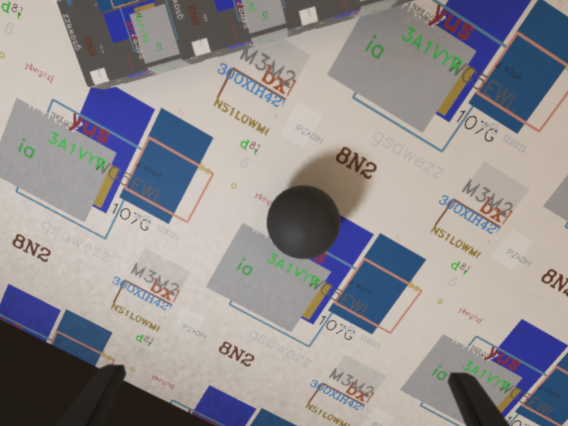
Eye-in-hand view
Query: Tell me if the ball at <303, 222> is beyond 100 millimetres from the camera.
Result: Yes.
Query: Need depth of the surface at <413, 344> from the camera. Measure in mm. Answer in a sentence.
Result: Its depth is about 300 millimetres.
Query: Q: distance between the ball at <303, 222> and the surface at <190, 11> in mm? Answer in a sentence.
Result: It's about 144 millimetres.
